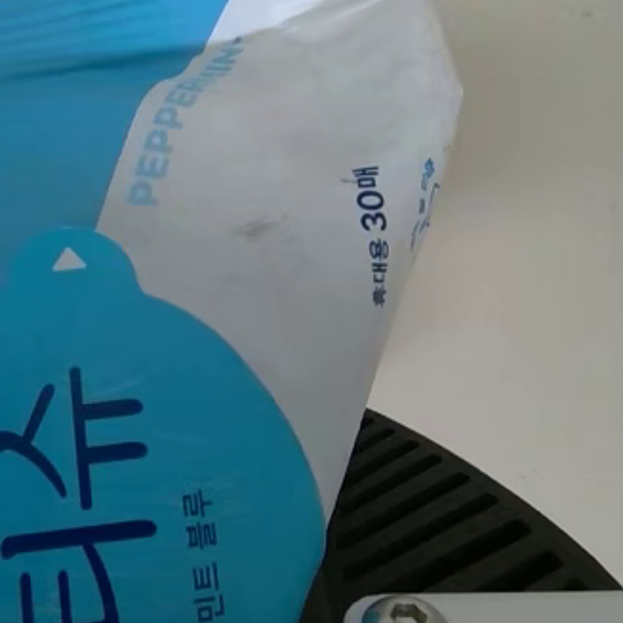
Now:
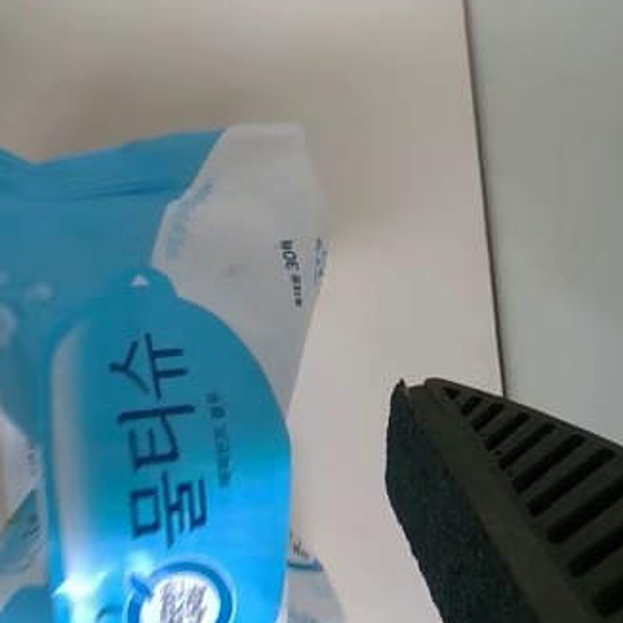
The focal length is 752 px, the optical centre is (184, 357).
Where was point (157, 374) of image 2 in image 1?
[86, 454]
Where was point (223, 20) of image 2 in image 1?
out of view
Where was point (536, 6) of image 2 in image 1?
out of view
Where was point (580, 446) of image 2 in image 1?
on the gripper
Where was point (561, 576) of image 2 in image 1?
on the gripper
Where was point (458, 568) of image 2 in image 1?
on the gripper
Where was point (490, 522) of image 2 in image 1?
on the gripper
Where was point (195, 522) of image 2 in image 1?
out of view
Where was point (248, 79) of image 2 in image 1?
out of view
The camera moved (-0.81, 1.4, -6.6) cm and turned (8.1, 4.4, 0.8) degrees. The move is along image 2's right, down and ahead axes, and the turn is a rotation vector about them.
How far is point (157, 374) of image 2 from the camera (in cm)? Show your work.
In image 1: (86, 454)
Lens distortion: small
Corrected for the turn = (86, 454) rotated by (-8.1, -4.4, -0.8) degrees = (25, 569)
Parallax in y = 569 − 374 = 195 px
Pixels from centre = 569 − 357 = 212 px
Depth = (focal length × move down − pixels from centre × move ahead) / parallax = (752 × 1.4 − 212 × (-6.6)) / 195 = (1052.8 − (-1399.2)) / 195 = 2452 / 195 = 12.6 cm
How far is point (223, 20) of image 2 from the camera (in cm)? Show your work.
In image 1: out of view, so can't triangulate
Estimated depth ≈ 19.4 cm
